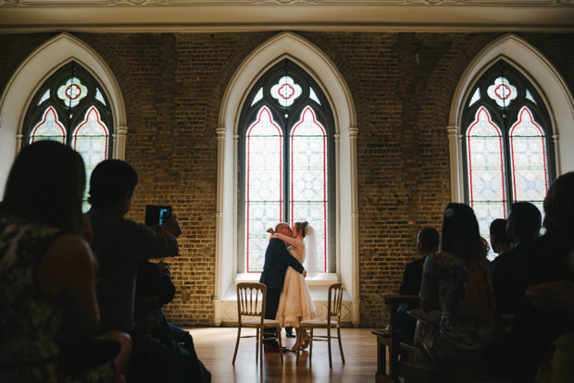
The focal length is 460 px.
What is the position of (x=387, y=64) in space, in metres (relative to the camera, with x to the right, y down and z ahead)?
(1.73, -2.19, 7.96)

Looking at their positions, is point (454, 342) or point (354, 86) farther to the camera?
point (354, 86)

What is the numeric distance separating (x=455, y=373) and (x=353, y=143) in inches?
223

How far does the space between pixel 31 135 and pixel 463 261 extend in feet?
27.7

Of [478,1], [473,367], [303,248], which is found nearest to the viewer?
[473,367]

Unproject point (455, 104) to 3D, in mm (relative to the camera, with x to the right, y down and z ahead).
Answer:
(2841, -1479, 7824)

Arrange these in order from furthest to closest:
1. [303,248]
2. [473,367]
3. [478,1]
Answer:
[478,1]
[303,248]
[473,367]

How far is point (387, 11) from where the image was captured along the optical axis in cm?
771

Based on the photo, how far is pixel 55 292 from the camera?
123 centimetres

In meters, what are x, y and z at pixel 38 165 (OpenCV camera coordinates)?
(-0.71, -0.08, 1.32)

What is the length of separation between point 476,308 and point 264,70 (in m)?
6.92

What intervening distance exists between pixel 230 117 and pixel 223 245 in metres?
2.30

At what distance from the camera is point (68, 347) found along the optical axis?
1.29 metres

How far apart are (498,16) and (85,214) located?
7963 mm

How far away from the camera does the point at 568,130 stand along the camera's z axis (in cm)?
815

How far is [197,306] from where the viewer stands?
7.50 meters

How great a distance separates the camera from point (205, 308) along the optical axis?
7.50 metres

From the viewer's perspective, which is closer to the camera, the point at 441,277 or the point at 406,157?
the point at 441,277

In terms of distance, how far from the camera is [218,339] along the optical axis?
6.42 meters

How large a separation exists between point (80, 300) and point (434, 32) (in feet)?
26.3

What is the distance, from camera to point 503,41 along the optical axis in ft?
25.9

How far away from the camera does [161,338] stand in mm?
2801
